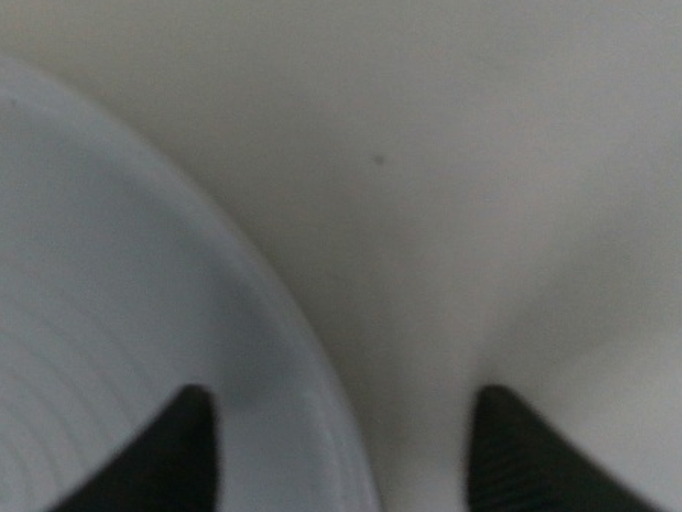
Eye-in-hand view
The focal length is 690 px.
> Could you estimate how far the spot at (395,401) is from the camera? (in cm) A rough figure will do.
about 12 centimetres
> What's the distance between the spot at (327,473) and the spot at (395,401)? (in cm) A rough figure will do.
about 2 centimetres
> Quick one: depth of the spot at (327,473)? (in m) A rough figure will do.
about 0.13 metres
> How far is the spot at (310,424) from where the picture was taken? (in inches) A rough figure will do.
about 5 inches
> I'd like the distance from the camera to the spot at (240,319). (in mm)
about 122 millimetres
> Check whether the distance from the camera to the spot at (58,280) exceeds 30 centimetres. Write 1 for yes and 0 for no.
0
